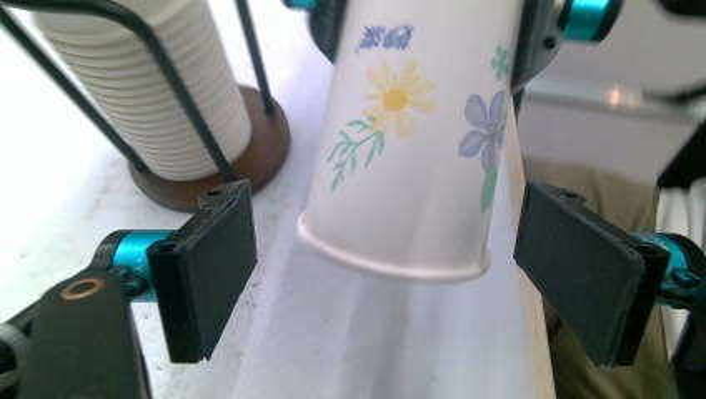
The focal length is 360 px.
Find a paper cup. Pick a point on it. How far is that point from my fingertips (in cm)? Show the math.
Where the fingertips would meet: pixel (383, 223), depth ≈ 11.4 cm
Paper cup: pixel (395, 216), depth ≈ 10.1 cm
Forward = object depth − fingertip depth = 10.1 − 11.4 = -1.3 cm
Right of the fingertips ≈ 0.2 cm
Down from the fingertips ≈ -0.3 cm
Straight-line distance = √(forward² + right² + down²) = √((-1.3)² + 0.2² + (-0.3)²) = 1.3 cm
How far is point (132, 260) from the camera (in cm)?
7.6
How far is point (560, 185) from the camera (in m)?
0.313
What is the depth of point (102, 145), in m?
0.259
